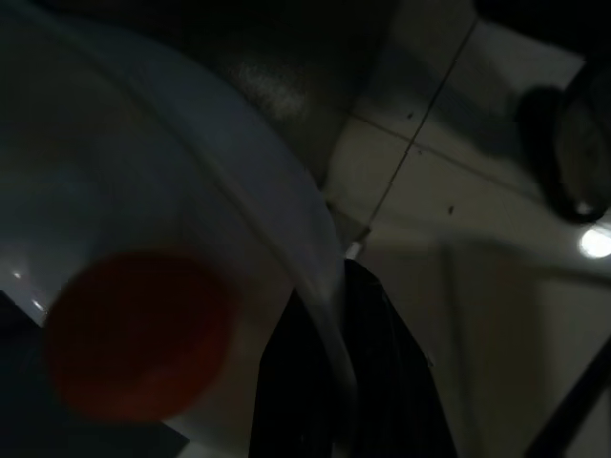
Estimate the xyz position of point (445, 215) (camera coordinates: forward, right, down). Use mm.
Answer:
(658, 231, -22)

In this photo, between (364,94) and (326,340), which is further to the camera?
(364,94)

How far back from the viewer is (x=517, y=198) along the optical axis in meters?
0.62

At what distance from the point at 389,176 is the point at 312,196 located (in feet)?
2.02

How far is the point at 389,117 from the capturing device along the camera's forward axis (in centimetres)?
65.8

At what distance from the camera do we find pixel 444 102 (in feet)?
2.05

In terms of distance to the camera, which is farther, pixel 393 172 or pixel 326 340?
pixel 393 172

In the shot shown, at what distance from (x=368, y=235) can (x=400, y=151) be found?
0.16 m

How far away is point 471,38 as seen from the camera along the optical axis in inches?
22.98

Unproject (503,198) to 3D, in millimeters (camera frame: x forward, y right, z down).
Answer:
(626, 314, -47)

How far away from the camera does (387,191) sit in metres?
0.69

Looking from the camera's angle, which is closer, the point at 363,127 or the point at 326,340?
the point at 326,340

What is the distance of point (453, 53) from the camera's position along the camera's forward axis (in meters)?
0.60

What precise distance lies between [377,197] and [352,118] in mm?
145

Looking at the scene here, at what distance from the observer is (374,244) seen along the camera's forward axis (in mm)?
707

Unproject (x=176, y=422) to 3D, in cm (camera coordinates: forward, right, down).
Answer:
(12.6, -4.3, 6.3)

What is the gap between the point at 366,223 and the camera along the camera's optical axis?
70.7cm

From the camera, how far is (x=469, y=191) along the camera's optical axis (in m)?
0.64

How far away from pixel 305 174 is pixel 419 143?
607mm

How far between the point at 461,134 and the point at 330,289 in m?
0.63
